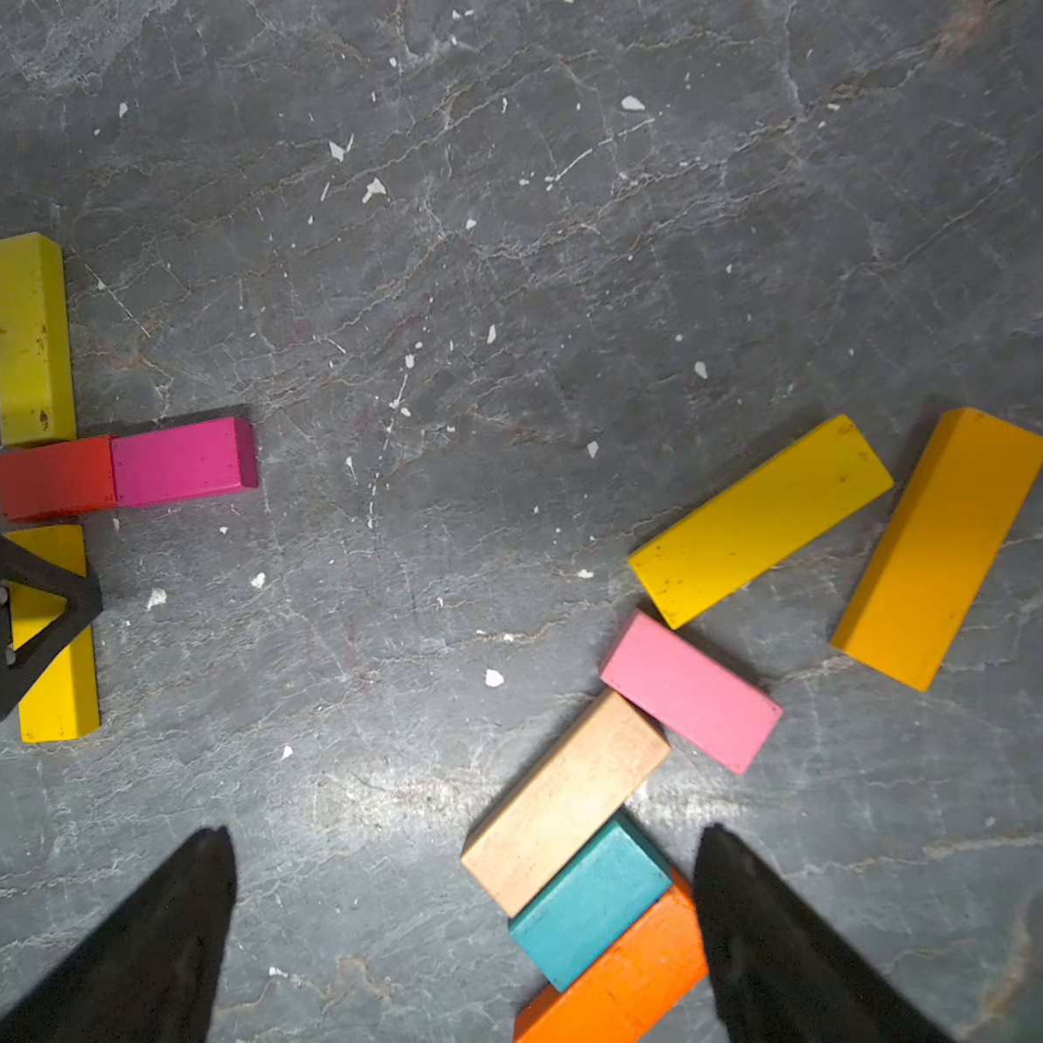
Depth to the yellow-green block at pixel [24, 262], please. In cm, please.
27 centimeters from the camera.
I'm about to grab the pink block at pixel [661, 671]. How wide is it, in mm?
My estimate is 29 millimeters.
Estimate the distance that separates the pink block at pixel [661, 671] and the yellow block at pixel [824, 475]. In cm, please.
It comes to 9 centimeters.
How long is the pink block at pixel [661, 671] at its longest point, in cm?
Around 6 centimeters, longest side.
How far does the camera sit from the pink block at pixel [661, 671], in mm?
221 millimeters, roughly.
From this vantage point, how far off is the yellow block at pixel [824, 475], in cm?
21 centimeters or so.
